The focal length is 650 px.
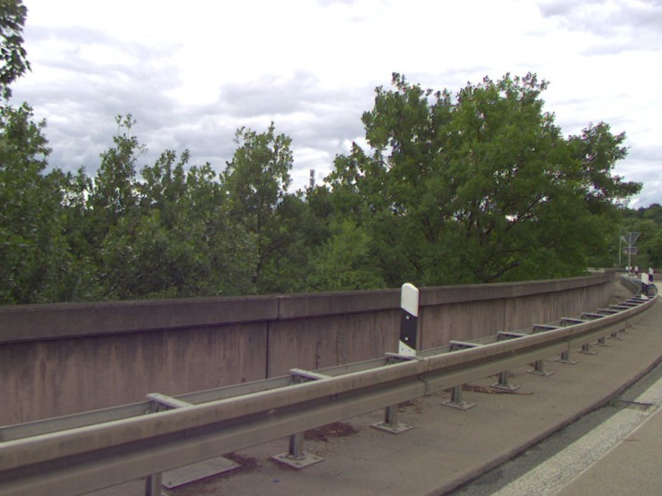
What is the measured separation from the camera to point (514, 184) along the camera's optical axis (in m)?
23.3

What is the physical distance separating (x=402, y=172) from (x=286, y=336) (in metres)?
18.4

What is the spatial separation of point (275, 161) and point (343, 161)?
4.91 m

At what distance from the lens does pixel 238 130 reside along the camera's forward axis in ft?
70.8

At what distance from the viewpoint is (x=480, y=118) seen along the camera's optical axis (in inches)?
873

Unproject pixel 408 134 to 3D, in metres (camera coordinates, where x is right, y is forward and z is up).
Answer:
(2.60, 23.99, 3.84)

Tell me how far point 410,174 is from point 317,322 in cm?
1859

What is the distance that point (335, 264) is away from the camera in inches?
715

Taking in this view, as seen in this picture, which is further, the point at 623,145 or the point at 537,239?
the point at 623,145

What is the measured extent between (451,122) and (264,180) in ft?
22.5

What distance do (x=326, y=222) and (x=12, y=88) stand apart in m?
18.7

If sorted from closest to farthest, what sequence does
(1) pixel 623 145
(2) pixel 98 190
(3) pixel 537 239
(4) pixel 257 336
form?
1. (4) pixel 257 336
2. (2) pixel 98 190
3. (3) pixel 537 239
4. (1) pixel 623 145

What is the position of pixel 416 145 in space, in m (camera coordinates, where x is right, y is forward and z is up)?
(2.95, 24.62, 3.57)

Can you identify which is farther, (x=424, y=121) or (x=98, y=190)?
(x=424, y=121)

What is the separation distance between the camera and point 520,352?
7.17 meters

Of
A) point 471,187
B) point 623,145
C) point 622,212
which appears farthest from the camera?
point 622,212

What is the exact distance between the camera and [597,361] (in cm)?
1021

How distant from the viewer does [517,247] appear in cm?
2445

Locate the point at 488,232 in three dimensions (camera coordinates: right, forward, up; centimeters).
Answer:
(597, 2705, 57)

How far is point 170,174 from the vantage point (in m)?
19.2

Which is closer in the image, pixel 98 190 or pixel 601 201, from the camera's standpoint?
pixel 98 190

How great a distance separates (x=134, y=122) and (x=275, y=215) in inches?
247

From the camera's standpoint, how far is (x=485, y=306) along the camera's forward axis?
1007 centimetres
